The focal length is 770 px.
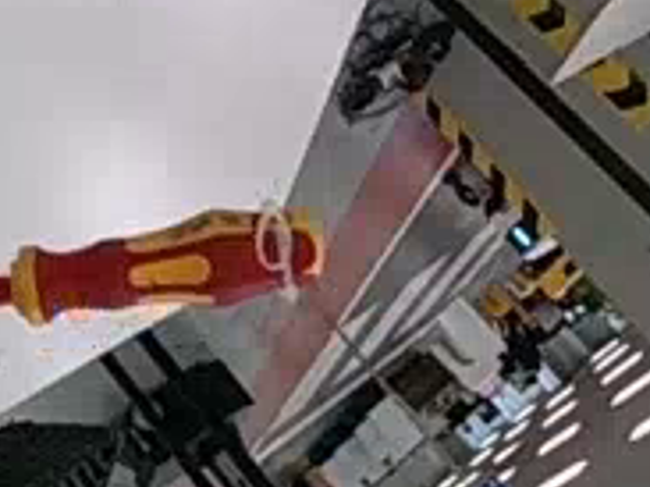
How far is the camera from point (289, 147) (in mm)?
773

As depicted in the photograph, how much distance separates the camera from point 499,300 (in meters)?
9.905

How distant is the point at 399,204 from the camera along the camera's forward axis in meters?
4.510

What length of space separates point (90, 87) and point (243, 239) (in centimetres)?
28.5

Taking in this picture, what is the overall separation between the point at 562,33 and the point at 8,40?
7.871 feet

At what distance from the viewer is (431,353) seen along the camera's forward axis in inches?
399.86

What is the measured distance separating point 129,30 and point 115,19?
0.63 inches

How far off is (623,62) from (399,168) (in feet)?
5.377

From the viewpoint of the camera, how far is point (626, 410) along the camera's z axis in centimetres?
839.7

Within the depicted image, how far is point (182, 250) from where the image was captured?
25.8cm

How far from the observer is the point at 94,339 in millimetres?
828

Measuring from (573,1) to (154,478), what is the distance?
3.103 m

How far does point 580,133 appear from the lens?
1716 millimetres

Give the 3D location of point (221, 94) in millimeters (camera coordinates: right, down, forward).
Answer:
(-78, -117, 606)

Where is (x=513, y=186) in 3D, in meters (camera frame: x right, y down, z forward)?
(0.723, -0.218, 2.876)

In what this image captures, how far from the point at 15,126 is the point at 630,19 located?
1.173 metres

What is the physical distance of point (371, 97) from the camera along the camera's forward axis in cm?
274.6

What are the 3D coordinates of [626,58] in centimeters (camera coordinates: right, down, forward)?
(102.6, -62.7, 248.9)
